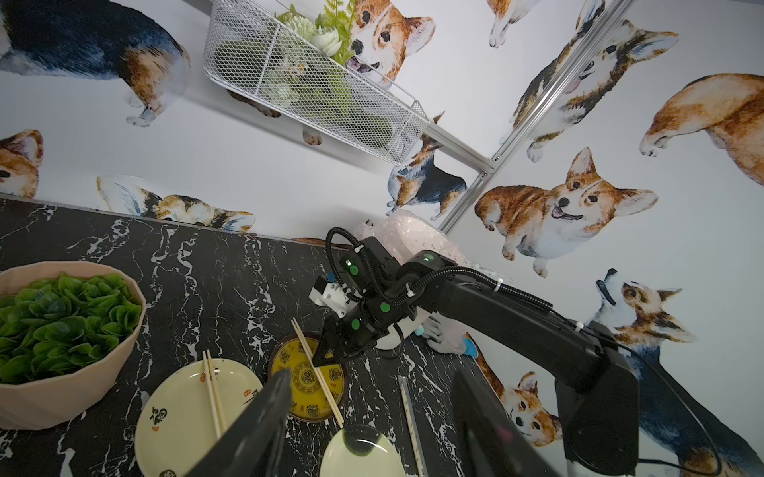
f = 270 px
1. Getting the yellow plate at <311, 408> to the cream plate at <176, 424> means moving it which way on screen, right or left?
Options: left | right
left
2. With this view, which vertical direction should the gripper go to avoid bumping into the yellow plate at <311, 408>?
Options: down | up
up
